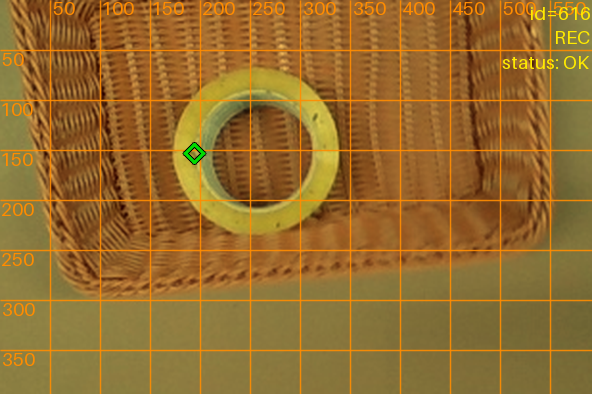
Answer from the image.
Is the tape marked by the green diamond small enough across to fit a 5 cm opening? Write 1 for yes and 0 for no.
0
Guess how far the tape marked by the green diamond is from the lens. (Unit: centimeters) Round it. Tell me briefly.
Somewhere near 50 cm.
